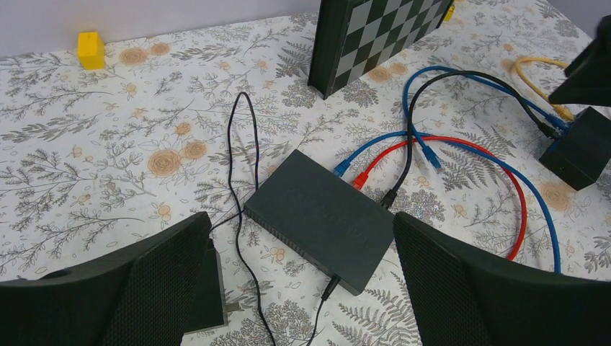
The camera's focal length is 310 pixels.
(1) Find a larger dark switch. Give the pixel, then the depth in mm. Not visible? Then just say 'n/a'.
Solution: (324, 217), 353 mm
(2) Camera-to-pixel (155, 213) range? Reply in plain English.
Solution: The image puts pixel (155, 213) at a depth of 357 mm.
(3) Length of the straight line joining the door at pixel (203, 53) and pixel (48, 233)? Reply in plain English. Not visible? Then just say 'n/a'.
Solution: n/a
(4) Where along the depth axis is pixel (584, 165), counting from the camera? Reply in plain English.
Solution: Pixel (584, 165) lies at roughly 432 mm from the camera.
